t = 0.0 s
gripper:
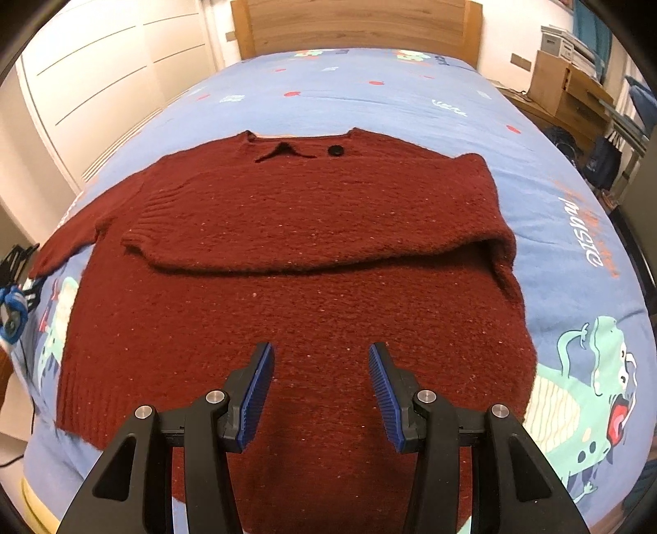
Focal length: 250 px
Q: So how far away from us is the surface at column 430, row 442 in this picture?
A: Relative to the camera, the surface at column 430, row 442 sits at a depth of 6 cm.
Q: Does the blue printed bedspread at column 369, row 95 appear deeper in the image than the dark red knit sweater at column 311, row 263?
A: yes
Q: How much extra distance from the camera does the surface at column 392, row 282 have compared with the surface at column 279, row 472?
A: The distance from the camera to the surface at column 392, row 282 exceeds that to the surface at column 279, row 472 by 6 cm.
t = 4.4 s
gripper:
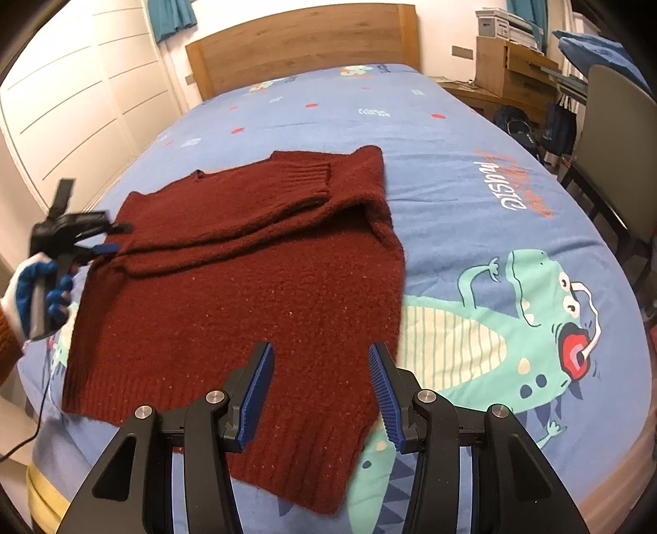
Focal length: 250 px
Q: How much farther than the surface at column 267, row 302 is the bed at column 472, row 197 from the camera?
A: Relative to the camera, the bed at column 472, row 197 is deeper than the surface at column 267, row 302 by 7 cm.
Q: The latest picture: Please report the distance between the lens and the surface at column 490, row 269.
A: The depth of the surface at column 490, row 269 is 22 cm.
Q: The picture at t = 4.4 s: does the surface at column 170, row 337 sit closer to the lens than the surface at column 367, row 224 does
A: yes
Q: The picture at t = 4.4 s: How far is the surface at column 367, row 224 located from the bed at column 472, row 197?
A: The surface at column 367, row 224 and the bed at column 472, row 197 are 17 cm apart.
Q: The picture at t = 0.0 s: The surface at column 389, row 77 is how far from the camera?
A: Measured from the camera, the surface at column 389, row 77 is 58 cm away.
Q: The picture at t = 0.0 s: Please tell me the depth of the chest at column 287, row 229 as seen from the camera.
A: The camera is separated from the chest at column 287, row 229 by 22 cm.
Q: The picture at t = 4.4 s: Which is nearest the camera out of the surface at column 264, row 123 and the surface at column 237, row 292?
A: For the surface at column 264, row 123 versus the surface at column 237, row 292, closer to the camera is the surface at column 237, row 292.
